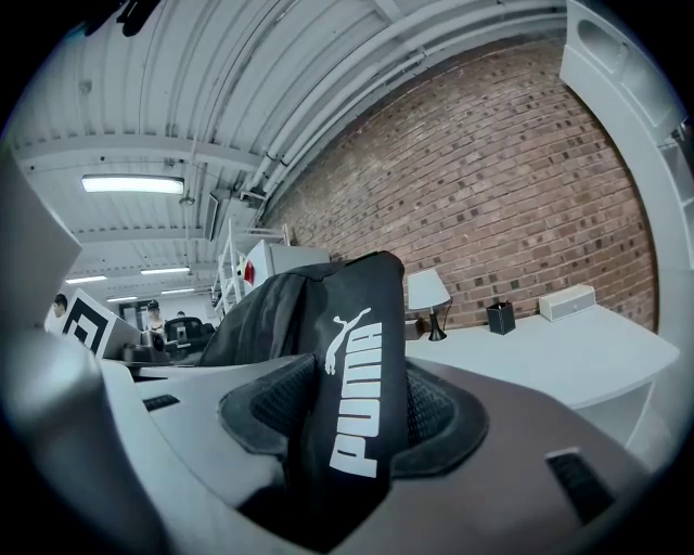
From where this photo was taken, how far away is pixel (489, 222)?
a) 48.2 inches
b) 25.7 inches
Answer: b
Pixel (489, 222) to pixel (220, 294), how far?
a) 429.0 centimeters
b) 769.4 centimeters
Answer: a
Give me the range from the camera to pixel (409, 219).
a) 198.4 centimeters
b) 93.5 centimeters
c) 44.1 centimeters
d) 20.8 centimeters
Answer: b
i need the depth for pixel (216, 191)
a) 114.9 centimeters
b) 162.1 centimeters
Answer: b
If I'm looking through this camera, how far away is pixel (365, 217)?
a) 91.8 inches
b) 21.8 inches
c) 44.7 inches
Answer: c
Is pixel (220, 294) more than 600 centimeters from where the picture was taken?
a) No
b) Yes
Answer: a
